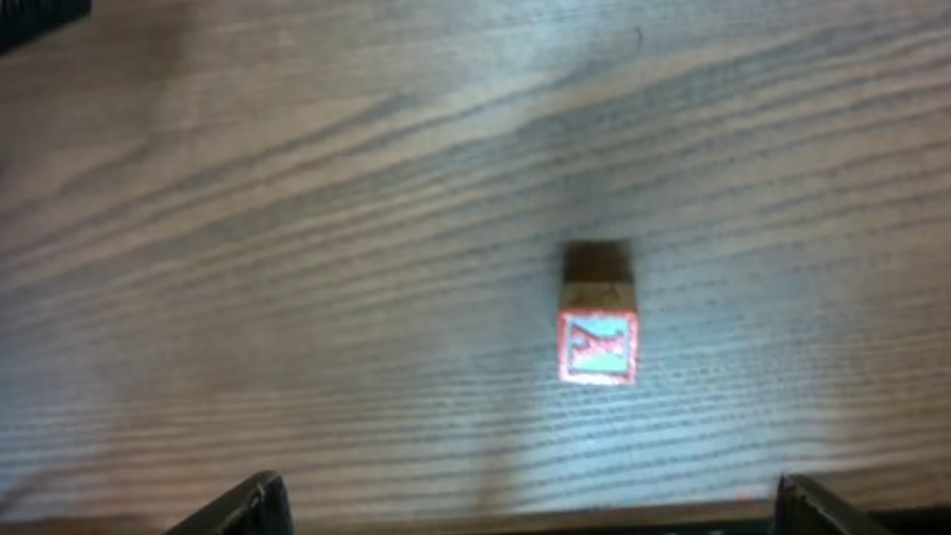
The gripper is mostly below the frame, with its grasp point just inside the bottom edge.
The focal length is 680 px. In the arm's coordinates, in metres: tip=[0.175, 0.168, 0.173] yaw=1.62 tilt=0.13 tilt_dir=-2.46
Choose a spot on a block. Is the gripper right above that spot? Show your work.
Block: pixel (600, 316)
Spot straight below the gripper: (566, 204)
Offset right in the picture ≈ 0.014 m
Offset up in the picture ≈ -0.035 m
Picture right, in the arm's axes = (cos(yaw), sin(yaw)) = (cos(1.62), sin(1.62)) = (-0.049, 0.999)
Picture up, in the arm's axes = (-sin(yaw), cos(yaw)) = (-0.999, -0.049)
Move = offset right * picture right + offset up * picture up = 0.014 * (-0.049, 0.999) + (-0.035) * (-0.999, -0.049) = (0.034, 0.016) m
Goal = tip + move = (0.175, 0.168) + (0.034, 0.016) = (0.209, 0.184) m
Length of the move = sqrt(0.034^2 + 0.016^2) = 0.038 m
Lined up (within 0.02 m)? 0.038 >= 0.02, so no
